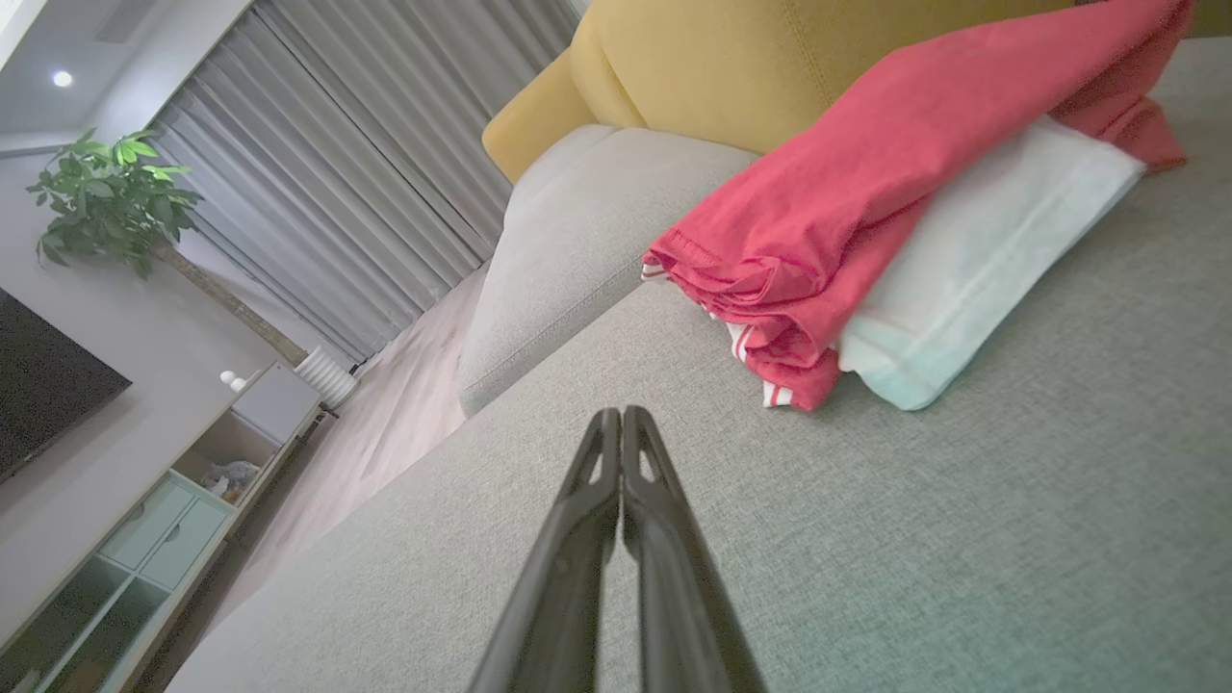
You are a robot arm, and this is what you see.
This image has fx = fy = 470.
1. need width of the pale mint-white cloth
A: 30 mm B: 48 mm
B
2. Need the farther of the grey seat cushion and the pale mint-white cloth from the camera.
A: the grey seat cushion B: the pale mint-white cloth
A
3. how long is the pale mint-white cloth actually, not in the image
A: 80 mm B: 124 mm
B
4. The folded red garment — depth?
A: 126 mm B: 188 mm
B
